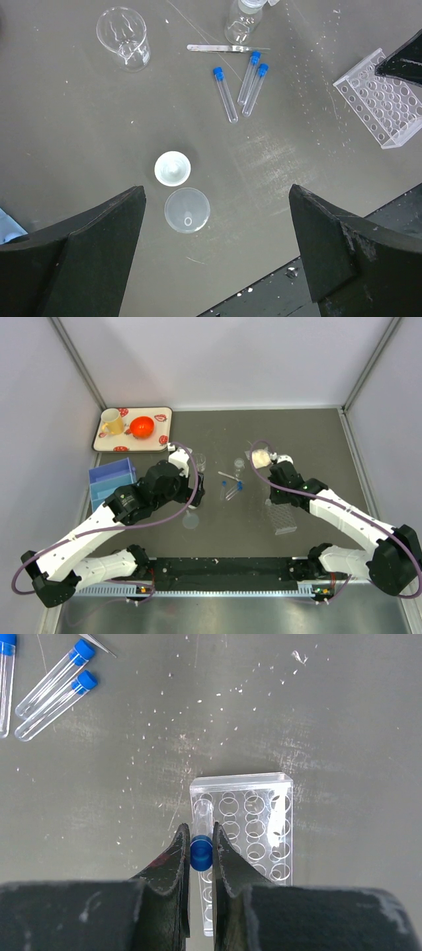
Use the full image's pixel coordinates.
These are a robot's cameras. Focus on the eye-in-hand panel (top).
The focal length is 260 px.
Ignore everything else; how wide is the white funnel seen at 173,168? Report lengths in cm. Just the number. Answer: 4.6
